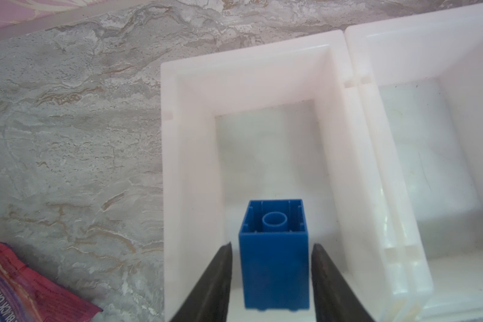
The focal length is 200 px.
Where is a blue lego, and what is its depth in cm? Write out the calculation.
Position in the image: (262, 236)
Edges: (240, 256), (308, 254)
Apparent span = √((308 - 240)² + (256 - 254)²) = 68 px
Actual span ≈ 2.9 cm
Distance = focal length × actual span / apparent span = 200 × 2.9 / 68 = 8.5 cm
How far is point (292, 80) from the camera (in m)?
0.159
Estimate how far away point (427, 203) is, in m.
0.174
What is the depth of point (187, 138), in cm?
13.3
